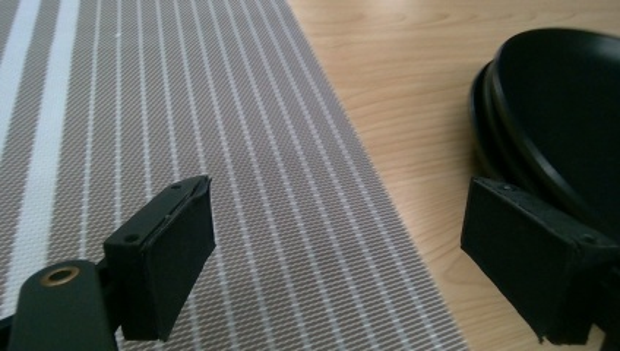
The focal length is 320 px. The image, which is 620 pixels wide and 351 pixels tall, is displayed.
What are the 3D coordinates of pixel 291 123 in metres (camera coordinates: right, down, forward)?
(-0.011, -0.030, 0.186)

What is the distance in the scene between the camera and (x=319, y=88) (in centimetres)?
20.9

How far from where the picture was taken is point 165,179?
151mm

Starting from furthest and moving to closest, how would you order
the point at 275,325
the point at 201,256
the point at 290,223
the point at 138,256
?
the point at 290,223
the point at 275,325
the point at 201,256
the point at 138,256

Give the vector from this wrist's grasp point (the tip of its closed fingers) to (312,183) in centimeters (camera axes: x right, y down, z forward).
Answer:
(-0.9, -0.3, 5.0)

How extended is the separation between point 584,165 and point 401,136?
114 mm

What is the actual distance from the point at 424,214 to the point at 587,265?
10.4 centimetres

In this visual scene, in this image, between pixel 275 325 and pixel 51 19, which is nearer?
pixel 275 325

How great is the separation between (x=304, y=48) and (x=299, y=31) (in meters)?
0.023

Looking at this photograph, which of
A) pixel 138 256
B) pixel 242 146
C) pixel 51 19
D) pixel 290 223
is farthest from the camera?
pixel 51 19

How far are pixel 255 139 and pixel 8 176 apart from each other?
0.111m

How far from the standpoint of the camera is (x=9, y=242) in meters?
0.123

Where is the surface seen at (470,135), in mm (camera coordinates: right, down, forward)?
(105, -27, 208)

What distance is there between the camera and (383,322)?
0.129m

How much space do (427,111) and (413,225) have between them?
92 millimetres

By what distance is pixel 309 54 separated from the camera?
22.8 cm

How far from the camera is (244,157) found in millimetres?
166

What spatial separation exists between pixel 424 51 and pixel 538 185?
16.9cm

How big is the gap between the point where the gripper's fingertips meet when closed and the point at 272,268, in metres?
0.046

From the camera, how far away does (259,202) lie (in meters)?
0.152

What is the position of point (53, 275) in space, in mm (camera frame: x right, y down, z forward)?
(-49, 19, 60)

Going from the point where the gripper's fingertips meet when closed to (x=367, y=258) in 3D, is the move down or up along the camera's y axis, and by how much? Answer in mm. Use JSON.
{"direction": "down", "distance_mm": 30}

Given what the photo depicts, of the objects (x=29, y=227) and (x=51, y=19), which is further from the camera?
(x=51, y=19)

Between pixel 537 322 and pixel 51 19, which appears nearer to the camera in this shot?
pixel 537 322

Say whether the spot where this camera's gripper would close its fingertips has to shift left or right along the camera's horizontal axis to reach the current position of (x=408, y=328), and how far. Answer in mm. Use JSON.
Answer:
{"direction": "right", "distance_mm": 31}

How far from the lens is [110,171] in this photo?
0.486 feet

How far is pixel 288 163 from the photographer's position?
169mm
